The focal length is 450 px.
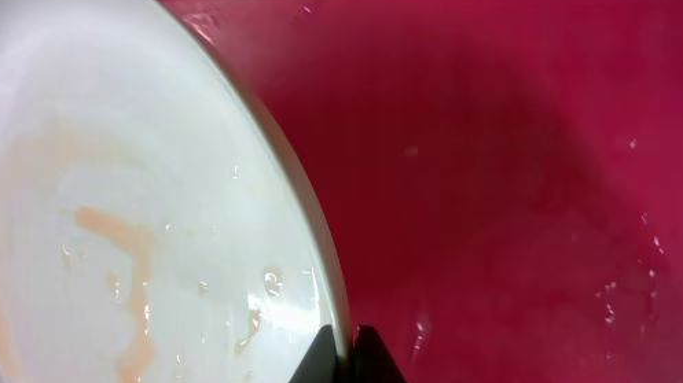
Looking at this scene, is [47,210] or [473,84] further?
[473,84]

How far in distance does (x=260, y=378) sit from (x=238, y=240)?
0.124 ft

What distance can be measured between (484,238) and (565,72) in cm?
6.7

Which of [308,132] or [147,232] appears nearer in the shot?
[147,232]

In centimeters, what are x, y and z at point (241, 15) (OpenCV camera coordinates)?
(-4.2, -7.5, 18.8)

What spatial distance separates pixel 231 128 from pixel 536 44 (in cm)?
11.2

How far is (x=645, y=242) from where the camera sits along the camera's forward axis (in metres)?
0.15

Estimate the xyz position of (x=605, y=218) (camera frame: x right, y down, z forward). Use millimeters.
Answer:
(95, 10, 158)

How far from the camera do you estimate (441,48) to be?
0.17 m

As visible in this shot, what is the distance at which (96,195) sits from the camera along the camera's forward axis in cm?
13.2

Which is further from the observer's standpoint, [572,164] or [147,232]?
[572,164]

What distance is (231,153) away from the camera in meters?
0.11

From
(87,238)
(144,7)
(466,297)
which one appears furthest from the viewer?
(466,297)

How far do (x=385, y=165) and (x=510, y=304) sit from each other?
7.3cm

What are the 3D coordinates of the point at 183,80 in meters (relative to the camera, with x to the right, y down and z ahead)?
(-0.040, -0.028, 0.113)

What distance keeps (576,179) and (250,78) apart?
5.32 inches

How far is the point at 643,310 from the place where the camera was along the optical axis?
159mm

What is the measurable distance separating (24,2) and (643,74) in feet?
0.63

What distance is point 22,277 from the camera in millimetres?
148

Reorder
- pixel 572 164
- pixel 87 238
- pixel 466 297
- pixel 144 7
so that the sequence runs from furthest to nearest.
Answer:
pixel 466 297
pixel 572 164
pixel 87 238
pixel 144 7

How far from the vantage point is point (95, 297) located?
13.8cm

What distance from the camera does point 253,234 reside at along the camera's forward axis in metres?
0.11

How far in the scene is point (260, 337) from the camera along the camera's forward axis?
0.388 feet
